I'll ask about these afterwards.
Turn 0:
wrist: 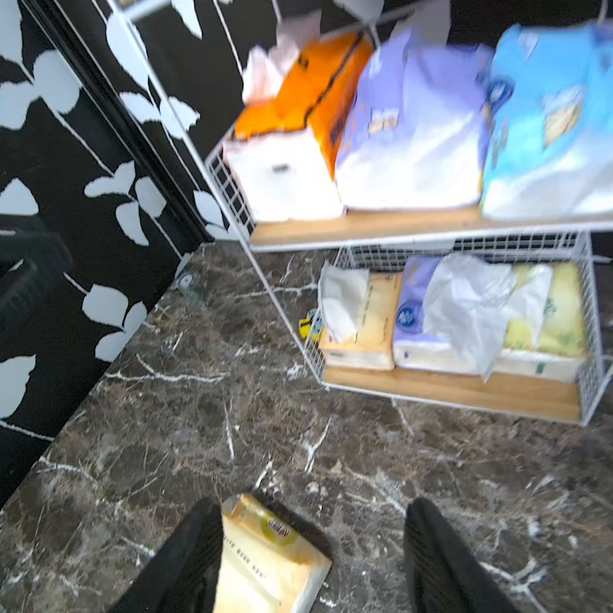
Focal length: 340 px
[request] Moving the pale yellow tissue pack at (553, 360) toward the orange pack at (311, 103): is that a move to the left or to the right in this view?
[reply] left
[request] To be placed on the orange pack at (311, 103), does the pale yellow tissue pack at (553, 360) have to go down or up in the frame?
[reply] up
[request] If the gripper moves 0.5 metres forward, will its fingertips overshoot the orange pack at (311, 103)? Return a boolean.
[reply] true
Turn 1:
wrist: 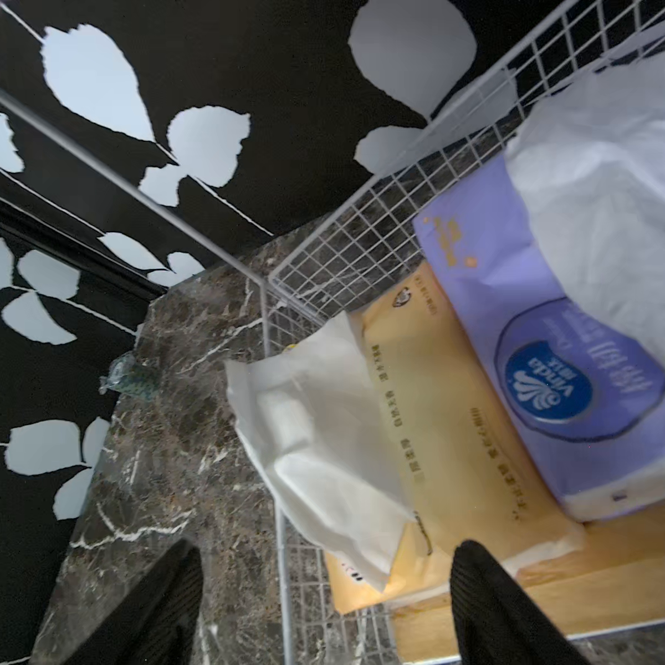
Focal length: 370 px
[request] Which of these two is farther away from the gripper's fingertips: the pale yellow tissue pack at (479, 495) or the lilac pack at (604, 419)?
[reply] the lilac pack
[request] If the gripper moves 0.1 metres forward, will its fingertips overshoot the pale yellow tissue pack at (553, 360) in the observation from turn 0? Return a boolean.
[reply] false
